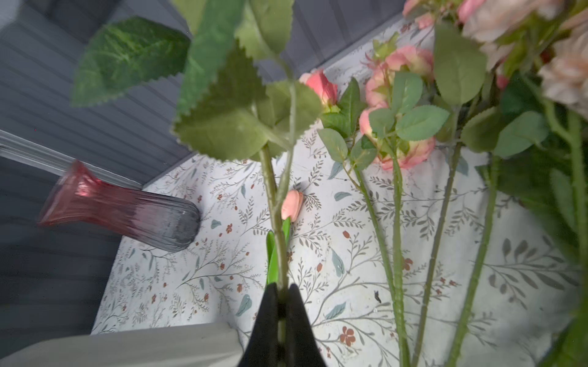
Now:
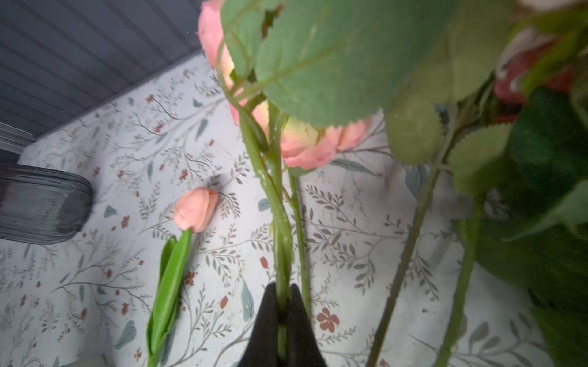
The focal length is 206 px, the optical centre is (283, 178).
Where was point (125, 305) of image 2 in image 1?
[239, 285]
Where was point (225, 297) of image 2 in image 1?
[320, 264]
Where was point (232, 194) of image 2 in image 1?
[313, 194]
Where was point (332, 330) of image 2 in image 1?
[408, 269]
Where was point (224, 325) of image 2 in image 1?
[322, 282]
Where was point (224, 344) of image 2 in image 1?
[324, 295]
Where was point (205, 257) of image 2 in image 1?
[298, 240]
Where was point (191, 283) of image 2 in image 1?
[291, 260]
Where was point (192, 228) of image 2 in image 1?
[290, 217]
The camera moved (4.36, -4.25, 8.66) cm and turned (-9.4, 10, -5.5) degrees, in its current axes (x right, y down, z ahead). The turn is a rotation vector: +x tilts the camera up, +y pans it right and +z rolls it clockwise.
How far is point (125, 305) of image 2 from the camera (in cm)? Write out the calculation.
In image 1: (239, 285)
Lens distortion: small, but non-square pixels can throw off triangulation
Depth ≈ 23.2 cm
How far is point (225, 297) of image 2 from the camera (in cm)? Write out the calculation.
In image 1: (320, 264)
Lens distortion: small, but non-square pixels can throw off triangulation
Depth ≈ 18.5 cm
